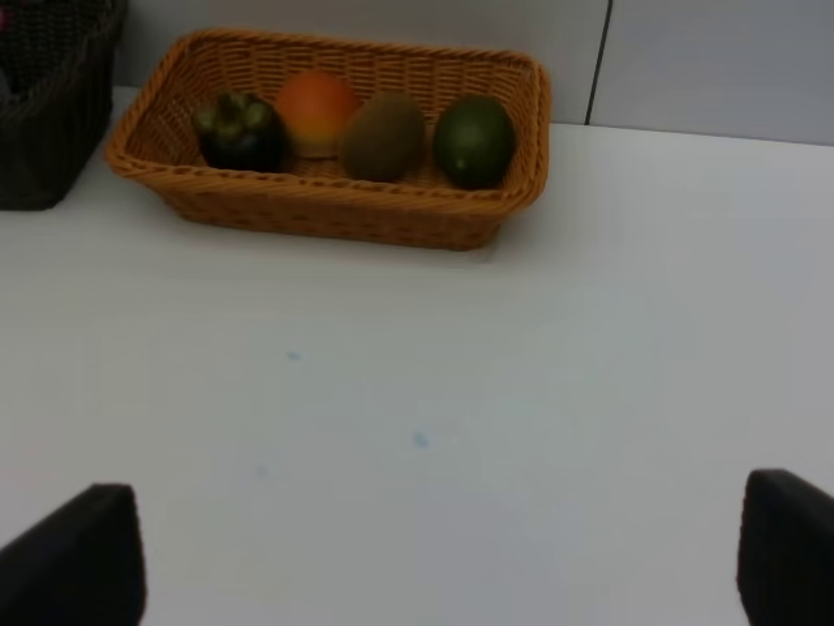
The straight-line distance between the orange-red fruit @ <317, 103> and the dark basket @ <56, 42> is 10.0 inches.
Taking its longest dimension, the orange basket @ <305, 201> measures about 11.6 inches.
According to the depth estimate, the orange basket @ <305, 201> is 20.6 inches from the camera.
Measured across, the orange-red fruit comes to 2.2 inches.
